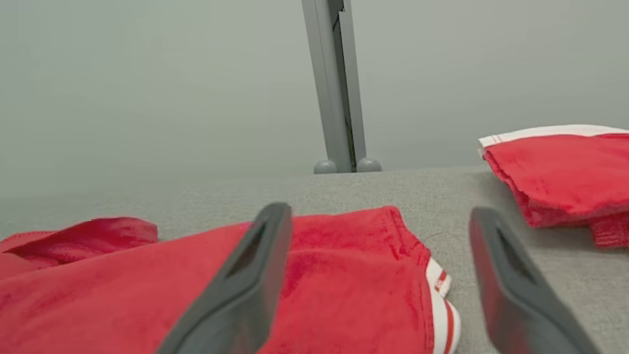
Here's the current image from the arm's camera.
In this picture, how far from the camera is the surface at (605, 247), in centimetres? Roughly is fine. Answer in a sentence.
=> Seen from the camera, the surface at (605, 247) lies at a depth of 25 centimetres.
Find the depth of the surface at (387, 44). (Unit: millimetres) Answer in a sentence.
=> The distance between the lens and the surface at (387, 44) is 626 millimetres.
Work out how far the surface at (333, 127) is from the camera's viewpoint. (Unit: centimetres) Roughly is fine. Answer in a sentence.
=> The camera is separated from the surface at (333, 127) by 70 centimetres.
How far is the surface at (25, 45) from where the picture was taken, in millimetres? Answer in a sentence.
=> In this image, the depth of the surface at (25, 45) is roughly 741 millimetres.
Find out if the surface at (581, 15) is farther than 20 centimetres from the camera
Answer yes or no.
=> yes
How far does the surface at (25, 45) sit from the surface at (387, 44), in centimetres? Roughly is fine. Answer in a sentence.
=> The surface at (25, 45) lies at a distance from the surface at (387, 44) of about 54 centimetres.
